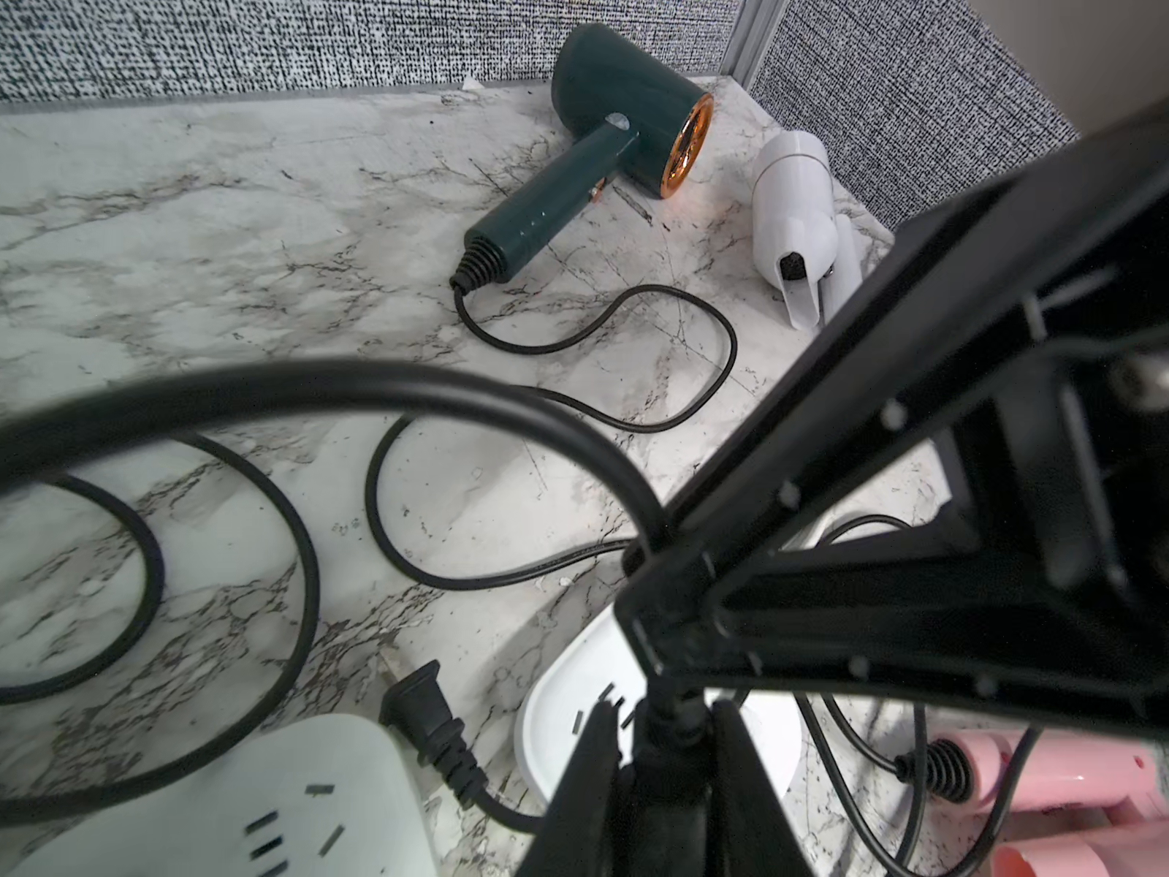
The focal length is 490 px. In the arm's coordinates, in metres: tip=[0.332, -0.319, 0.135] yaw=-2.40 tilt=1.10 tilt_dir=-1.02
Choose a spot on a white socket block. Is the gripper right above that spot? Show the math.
White socket block: at (567, 706)
Going straight down, the gripper lands at: (653, 724)
Gap right in the picture ≈ 0.001 m
Gap up in the picture ≈ 0.015 m
Picture right, in the arm's axes = (cos(yaw), sin(yaw)) = (cos(-2.40), sin(-2.40)) = (-0.737, -0.675)
Picture up, in the arm's axes = (-sin(yaw), cos(yaw)) = (0.675, -0.737)
Move = gap right × picture right + gap up × picture up = 0.001 × (-0.737, -0.675) + 0.015 × (0.675, -0.737) = (0.009, -0.012) m
Target = tip + move = (0.332, -0.319) + (0.009, -0.012) = (0.341, -0.331) m
Length of the move = √(0.009² + (-0.012)²) = 0.015 m
Lined up (within 0.02 m)? 0.015 < 0.02, so yes
